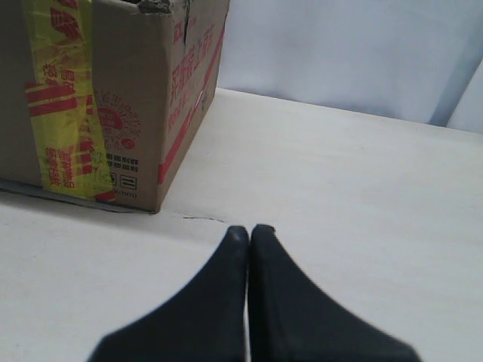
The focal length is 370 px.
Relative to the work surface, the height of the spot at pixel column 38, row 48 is 15.7 cm.
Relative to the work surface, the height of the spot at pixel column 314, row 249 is 0.0 cm.
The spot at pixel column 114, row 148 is 7.2 cm above the work surface.
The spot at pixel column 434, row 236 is 0.0 cm above the work surface.
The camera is 27.2 cm above the work surface.
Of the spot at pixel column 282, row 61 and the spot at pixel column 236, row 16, the spot at pixel column 236, row 16 is higher.
